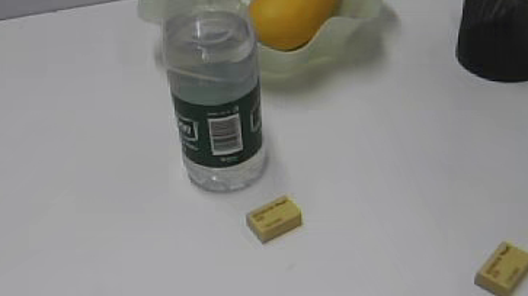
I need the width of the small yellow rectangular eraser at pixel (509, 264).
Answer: Roughly 2.2 centimeters
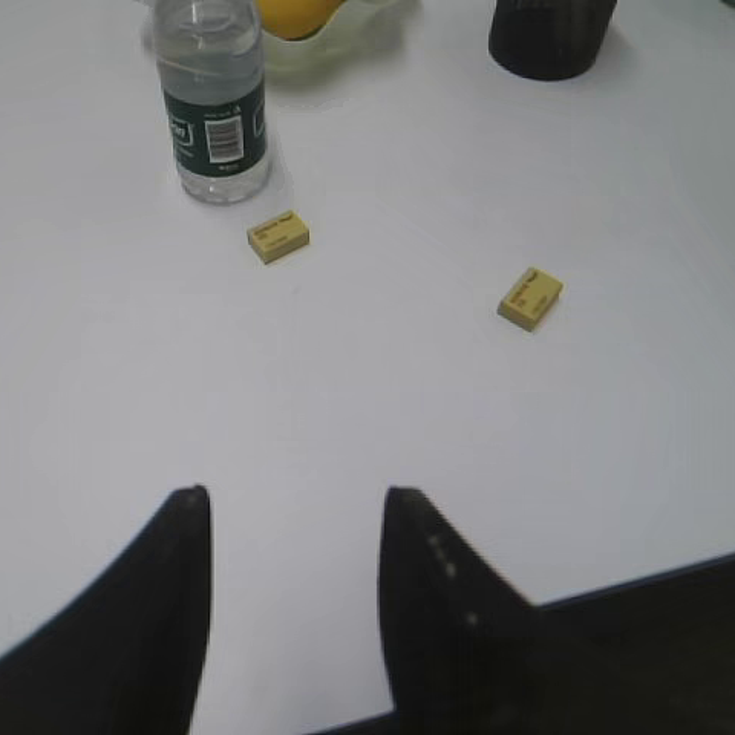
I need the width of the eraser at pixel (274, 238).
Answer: Roughly 2.2 centimeters
